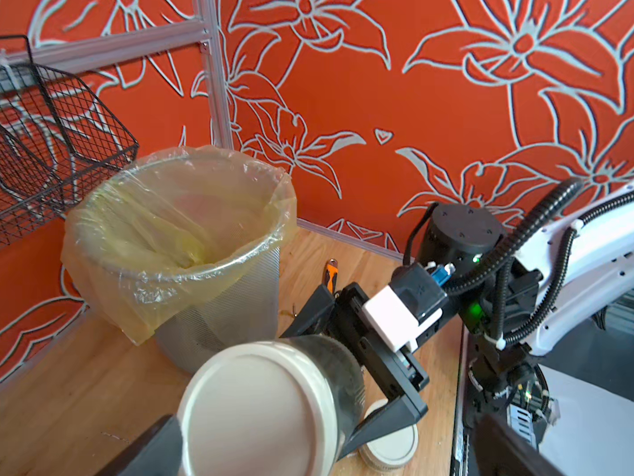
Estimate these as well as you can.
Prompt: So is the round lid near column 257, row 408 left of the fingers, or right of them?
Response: Left

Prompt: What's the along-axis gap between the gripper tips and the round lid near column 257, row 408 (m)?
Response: 0.020 meters

